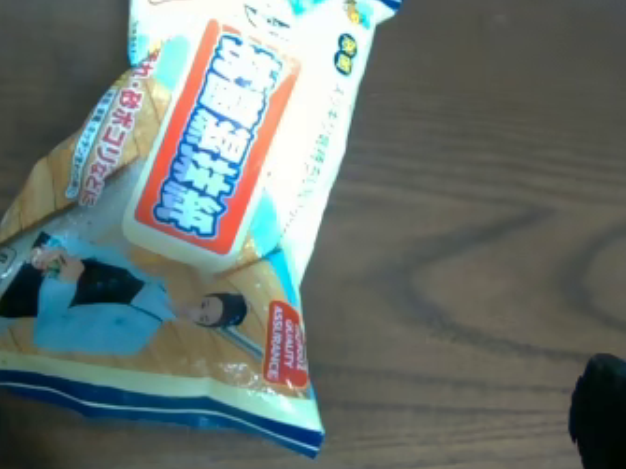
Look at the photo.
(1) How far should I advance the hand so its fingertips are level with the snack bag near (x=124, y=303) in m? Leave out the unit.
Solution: 0.093
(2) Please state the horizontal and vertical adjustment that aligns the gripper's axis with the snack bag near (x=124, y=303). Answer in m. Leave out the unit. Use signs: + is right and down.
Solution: -0.052, 0.057
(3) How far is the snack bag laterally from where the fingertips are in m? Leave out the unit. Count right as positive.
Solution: -0.052
